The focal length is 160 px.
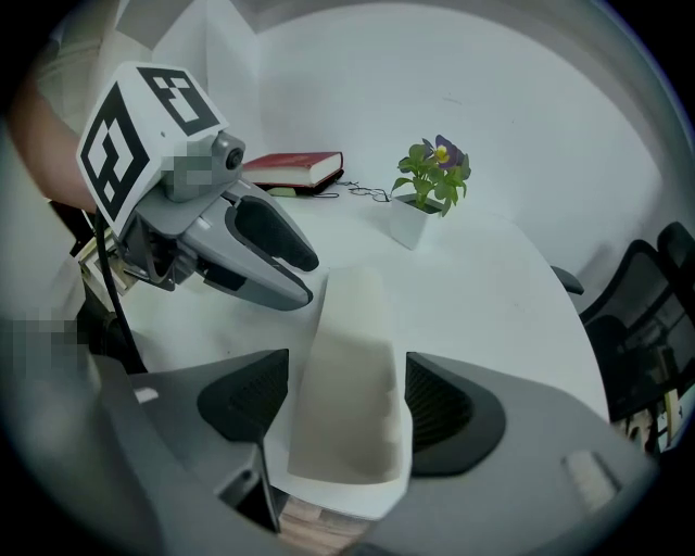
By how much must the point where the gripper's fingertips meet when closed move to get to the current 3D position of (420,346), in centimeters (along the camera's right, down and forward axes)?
(7.7, 1.3, 3.2)

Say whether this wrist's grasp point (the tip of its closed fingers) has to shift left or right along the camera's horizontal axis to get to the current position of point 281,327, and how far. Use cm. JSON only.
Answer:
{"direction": "left", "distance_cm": 5.6}

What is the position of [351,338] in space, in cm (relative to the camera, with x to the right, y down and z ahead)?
(0.4, 4.2, 10.6)

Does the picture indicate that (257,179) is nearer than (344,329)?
No

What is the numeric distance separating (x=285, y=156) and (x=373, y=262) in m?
0.44

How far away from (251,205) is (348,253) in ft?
0.47

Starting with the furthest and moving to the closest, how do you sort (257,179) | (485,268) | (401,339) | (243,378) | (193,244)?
(257,179)
(485,268)
(401,339)
(193,244)
(243,378)

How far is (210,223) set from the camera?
0.08m

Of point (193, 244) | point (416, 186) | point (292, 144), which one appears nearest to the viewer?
point (193, 244)

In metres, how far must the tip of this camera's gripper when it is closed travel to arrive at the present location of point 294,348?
0.05

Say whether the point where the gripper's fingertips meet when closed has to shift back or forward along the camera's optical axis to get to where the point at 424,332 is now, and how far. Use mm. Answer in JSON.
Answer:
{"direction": "forward", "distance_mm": 42}

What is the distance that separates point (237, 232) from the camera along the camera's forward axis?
97mm

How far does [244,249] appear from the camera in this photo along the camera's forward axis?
9.6cm

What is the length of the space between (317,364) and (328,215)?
0.29 metres

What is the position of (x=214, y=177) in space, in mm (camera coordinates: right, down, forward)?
(-93, -70, 87)

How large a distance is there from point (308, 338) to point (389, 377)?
0.08 m

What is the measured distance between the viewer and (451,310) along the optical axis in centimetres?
16.5

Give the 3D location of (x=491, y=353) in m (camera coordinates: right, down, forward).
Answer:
(0.148, 0.078, 0.125)

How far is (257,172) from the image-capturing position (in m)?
0.36

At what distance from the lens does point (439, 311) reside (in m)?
0.17

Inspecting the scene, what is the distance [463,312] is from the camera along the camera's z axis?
162 millimetres

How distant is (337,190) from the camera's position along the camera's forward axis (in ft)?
1.44

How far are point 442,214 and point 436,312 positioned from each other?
12.8 centimetres

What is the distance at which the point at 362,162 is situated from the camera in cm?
42.3

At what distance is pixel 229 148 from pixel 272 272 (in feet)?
0.30

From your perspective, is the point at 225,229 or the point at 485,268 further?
the point at 485,268

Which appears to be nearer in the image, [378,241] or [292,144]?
[378,241]
